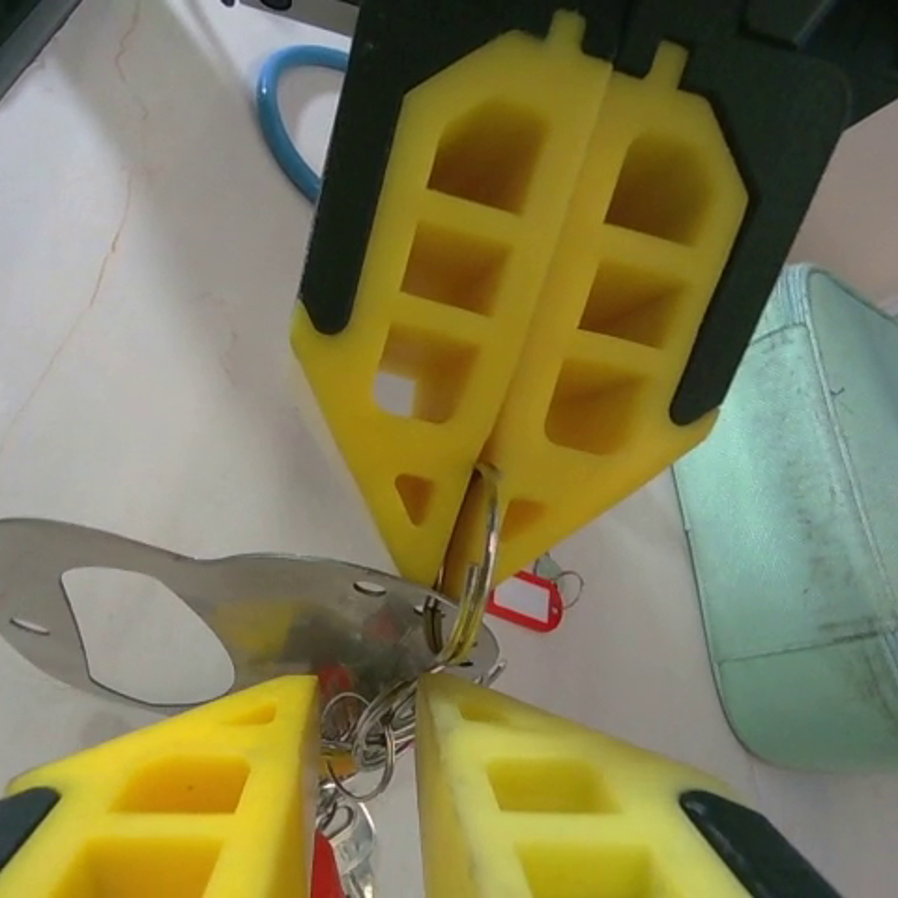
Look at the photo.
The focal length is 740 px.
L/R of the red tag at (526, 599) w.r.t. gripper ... right
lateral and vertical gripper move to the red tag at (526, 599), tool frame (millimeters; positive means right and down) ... [66, 120]
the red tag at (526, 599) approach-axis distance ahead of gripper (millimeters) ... 175
